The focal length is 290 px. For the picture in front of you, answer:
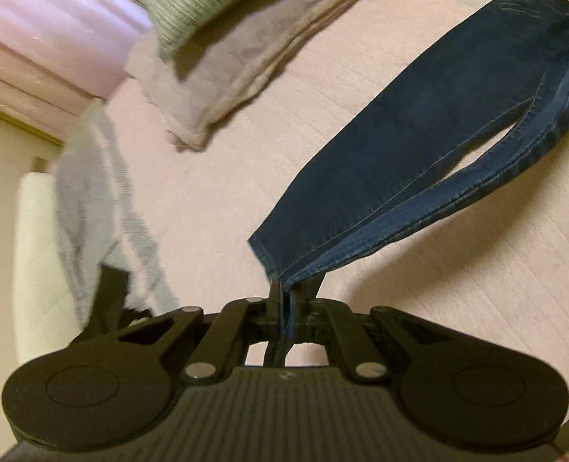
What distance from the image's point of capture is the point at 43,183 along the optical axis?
84.2 cm

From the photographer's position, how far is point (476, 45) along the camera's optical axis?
13.68 inches

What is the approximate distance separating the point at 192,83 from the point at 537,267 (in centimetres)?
66.7

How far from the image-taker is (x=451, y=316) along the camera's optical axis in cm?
31.9

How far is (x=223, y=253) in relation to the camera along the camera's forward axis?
520 mm

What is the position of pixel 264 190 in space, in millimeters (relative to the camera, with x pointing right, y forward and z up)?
(-35, 509, 71)

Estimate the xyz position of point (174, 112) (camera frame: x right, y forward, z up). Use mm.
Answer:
(-232, 547, 246)

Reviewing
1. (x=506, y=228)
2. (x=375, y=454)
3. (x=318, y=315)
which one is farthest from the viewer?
(x=506, y=228)

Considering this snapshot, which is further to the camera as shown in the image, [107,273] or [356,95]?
[107,273]

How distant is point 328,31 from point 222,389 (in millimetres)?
666

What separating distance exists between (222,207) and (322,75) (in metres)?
0.323

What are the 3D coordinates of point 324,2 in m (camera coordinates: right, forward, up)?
(0.082, 0.477, 0.481)

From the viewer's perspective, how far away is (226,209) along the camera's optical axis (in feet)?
1.768

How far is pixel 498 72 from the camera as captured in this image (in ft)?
1.064

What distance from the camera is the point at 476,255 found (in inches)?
12.54

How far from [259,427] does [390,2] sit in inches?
28.49

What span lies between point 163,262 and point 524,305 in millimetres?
646

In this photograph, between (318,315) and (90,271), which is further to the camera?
(90,271)

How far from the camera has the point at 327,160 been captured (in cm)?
44.5

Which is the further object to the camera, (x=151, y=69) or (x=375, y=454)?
(x=151, y=69)

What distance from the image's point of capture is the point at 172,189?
62.7cm

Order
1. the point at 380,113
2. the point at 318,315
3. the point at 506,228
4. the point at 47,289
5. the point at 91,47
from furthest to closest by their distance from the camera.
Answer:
the point at 91,47
the point at 47,289
the point at 380,113
the point at 506,228
the point at 318,315
